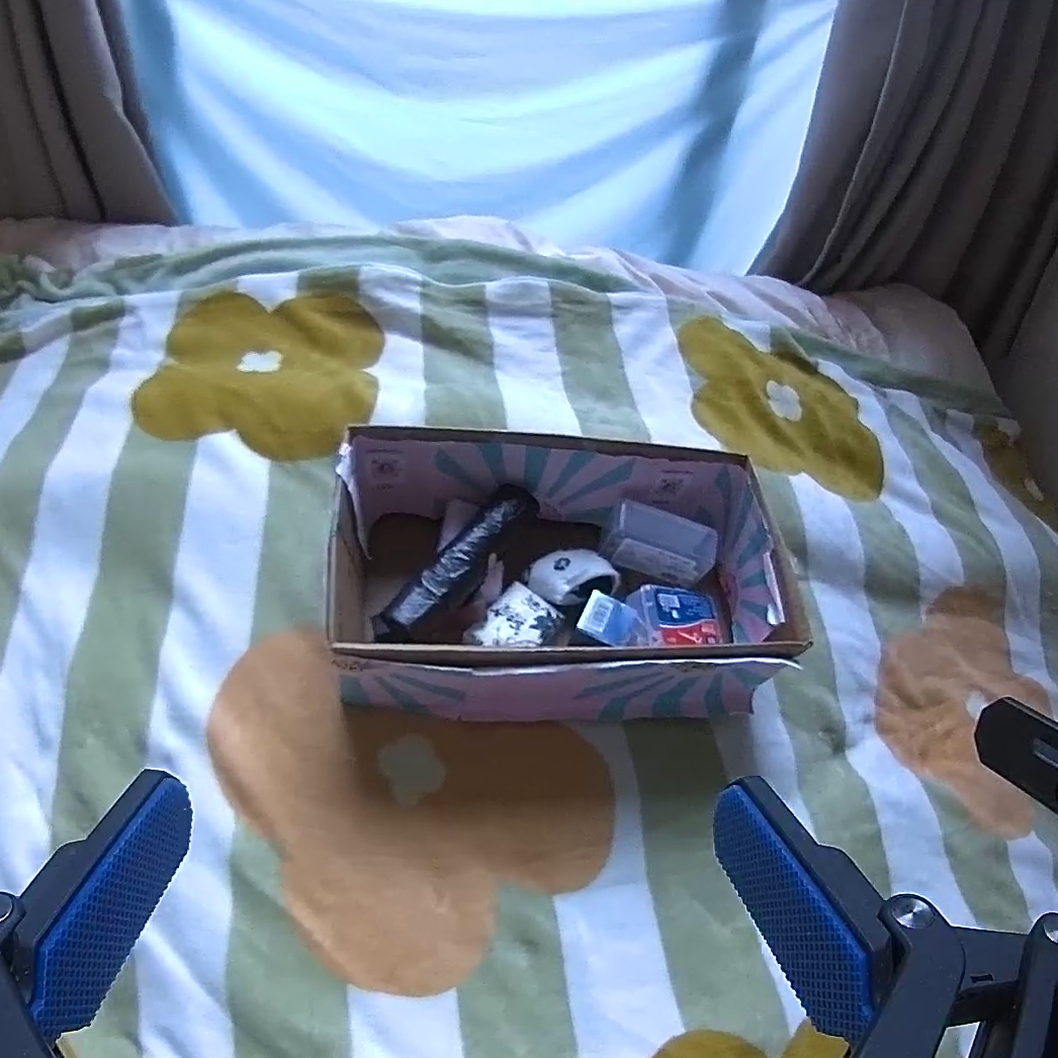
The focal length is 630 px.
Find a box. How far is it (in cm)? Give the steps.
Location: (401, 477)
Edges: (561, 720), (576, 436)
Span in the image = √((576 − 561)² + (720 − 436)²) = 284 px
Actual span ≈ 20.8 cm
Depth = focal length × actual span ÷ span in the image = 630 × 20.8 ÷ 284 = 46.1 cm
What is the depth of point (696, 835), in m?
0.397
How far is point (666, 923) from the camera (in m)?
0.361
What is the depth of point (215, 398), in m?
0.530
